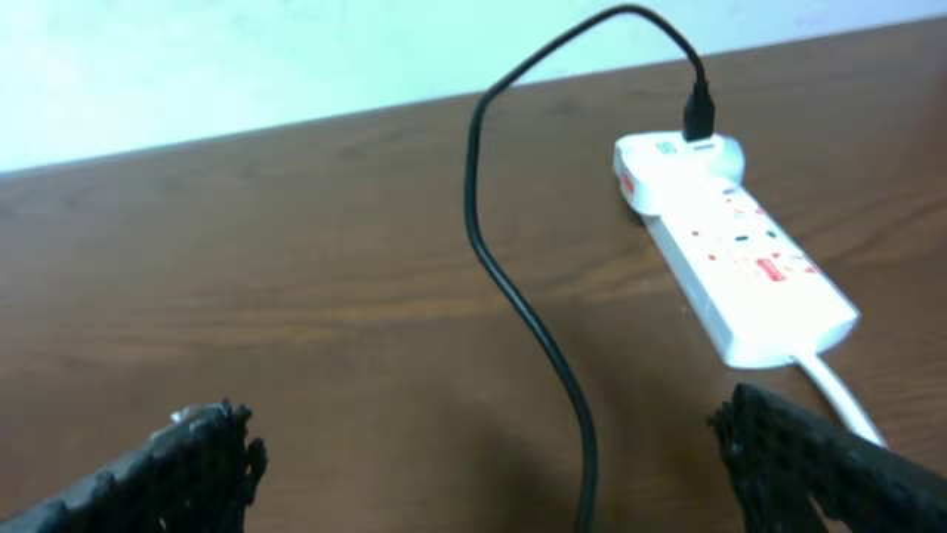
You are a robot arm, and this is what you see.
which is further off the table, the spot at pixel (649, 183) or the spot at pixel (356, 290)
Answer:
spot at pixel (649, 183)
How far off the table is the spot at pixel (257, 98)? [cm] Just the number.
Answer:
3.9
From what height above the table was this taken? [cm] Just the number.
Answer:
21.2
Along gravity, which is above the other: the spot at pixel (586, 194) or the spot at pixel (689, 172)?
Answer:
spot at pixel (689, 172)
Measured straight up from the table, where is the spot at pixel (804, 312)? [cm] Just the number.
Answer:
2.4
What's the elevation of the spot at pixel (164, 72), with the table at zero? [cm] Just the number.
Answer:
8.7
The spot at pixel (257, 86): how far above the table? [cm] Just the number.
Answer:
5.1
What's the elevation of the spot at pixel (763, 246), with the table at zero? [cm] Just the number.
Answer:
2.2
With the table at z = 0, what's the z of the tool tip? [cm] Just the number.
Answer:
12.5
